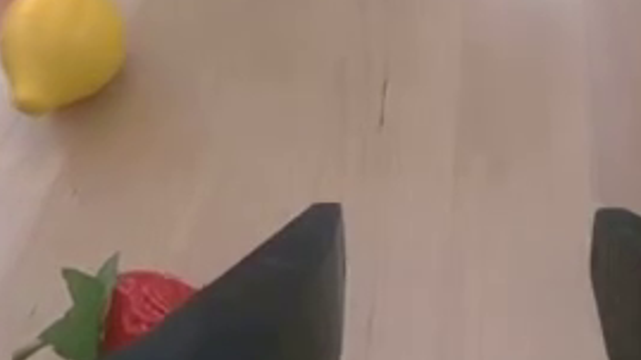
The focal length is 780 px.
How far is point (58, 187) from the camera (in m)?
0.274
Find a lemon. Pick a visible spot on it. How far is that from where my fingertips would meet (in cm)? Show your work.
Where the fingertips would meet: pixel (466, 263), depth ~ 10.9 cm
Lemon: pixel (63, 25), depth ~ 27.7 cm
Ahead = object depth - fingertip depth = 27.7 - 10.9 = 16.8 cm
Right of the fingertips ~ -12.8 cm
Down from the fingertips ~ -5.7 cm
Straight-line distance = sqrt(ahead**2 + right**2 + down**2) = sqrt(16.8**2 + (-12.8)**2 + (-5.7)**2) = 21.9 cm
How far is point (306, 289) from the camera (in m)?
0.079
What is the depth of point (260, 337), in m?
0.068
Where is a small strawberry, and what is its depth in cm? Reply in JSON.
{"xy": [120, 301], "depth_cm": 21.3}
